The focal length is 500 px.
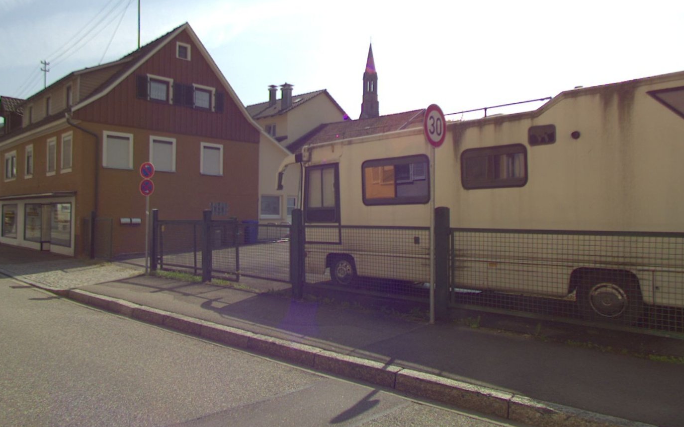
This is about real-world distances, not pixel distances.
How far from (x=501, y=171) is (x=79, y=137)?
15727 mm

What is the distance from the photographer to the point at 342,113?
42781 millimetres

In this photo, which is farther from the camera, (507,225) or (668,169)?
(507,225)

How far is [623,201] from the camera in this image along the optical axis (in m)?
6.70

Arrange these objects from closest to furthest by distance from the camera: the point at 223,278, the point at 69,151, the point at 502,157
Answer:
1. the point at 502,157
2. the point at 223,278
3. the point at 69,151

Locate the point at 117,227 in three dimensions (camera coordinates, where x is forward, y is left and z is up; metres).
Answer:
(18.65, 8.77, -0.52)

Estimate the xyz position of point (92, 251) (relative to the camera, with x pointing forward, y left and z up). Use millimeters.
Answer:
(16548, 8690, -1311)

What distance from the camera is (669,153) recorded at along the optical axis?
635cm

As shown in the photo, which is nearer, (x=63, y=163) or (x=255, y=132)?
(x=63, y=163)

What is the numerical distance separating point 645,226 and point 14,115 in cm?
3172

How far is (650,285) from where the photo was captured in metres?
6.52

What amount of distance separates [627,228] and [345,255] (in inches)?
184

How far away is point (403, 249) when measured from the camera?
8.82m

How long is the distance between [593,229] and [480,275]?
1.73 meters

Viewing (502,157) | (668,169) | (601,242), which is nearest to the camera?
(668,169)

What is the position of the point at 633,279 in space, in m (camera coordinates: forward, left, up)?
(6.76, -3.71, -0.82)

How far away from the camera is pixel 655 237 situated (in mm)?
6563

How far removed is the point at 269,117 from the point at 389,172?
3140 cm

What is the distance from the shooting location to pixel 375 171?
9.15m

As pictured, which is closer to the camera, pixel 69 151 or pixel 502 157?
pixel 502 157

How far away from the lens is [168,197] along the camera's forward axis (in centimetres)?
2025

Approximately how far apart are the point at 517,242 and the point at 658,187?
6.01 ft

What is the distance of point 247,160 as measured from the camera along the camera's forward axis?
23.4 m
